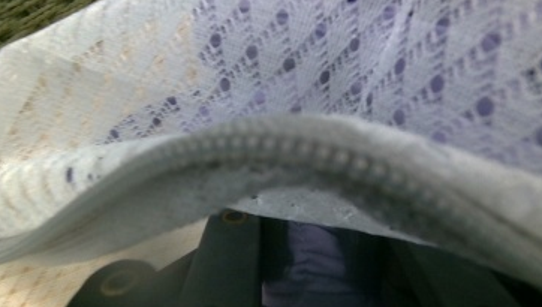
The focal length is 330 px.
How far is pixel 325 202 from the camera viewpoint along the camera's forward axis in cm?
8.0

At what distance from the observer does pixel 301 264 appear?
79 millimetres

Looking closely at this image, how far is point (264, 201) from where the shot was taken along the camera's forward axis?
0.08m

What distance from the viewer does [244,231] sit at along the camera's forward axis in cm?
6.8

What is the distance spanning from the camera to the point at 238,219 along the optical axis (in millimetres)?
72

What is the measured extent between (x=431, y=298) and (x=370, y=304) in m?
0.03

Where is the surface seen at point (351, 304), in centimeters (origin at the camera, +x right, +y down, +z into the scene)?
(1.9, 3.5, 7.6)

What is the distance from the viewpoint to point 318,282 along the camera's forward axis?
0.08m

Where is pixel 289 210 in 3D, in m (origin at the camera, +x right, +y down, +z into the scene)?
(0.005, 0.014, 0.081)

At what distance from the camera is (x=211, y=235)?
6.6 cm

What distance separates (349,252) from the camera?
0.08 metres

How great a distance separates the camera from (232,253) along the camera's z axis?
0.06 meters

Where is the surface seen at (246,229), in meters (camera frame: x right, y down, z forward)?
(-0.005, 0.016, 0.068)

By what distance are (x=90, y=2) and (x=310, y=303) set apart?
0.724ft
